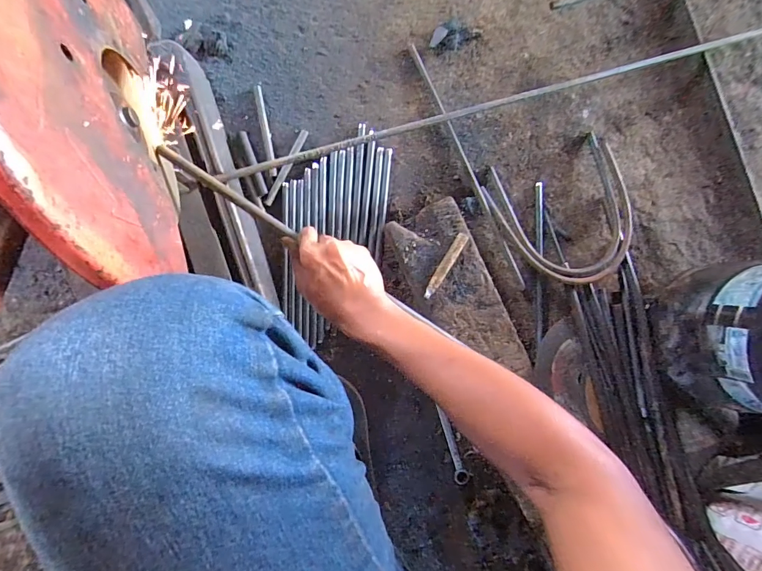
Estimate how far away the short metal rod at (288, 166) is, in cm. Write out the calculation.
Opposite edges: (306, 130), (266, 206)
Actual size across the line of sight ~ 14.3 cm
Size in pixels = sqrt((306 - 266)**2 + (206 - 130)**2) = 86 px
Focal length ~ 390 px
Distance from the camera = focal length * actual size / size in pixels = 390 * 14.3 / 86 = 64.8 cm
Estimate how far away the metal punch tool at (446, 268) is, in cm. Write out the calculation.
Opposite edges: (465, 233), (425, 298)
Actual size across the line of sight ~ 12.1 cm
Size in pixels = sqrt((465 - 425)**2 + (298 - 233)**2) = 76 px
Distance from the camera = focal length * actual size / size in pixels = 390 * 12.1 / 76 = 62.1 cm
